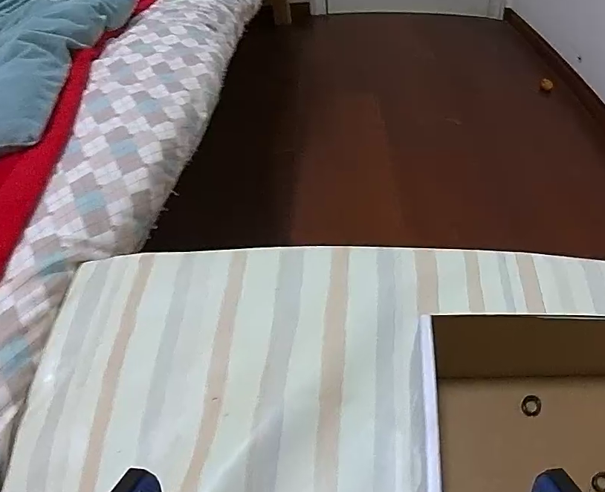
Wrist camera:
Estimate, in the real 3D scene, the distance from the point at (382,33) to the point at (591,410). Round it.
about 189 cm
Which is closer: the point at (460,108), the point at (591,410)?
the point at (591,410)
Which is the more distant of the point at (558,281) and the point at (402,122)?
the point at (402,122)
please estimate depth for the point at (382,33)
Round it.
about 181 cm
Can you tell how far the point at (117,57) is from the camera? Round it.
about 62 cm
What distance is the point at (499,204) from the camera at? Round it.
about 103 cm
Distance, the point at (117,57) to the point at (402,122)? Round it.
about 88 cm
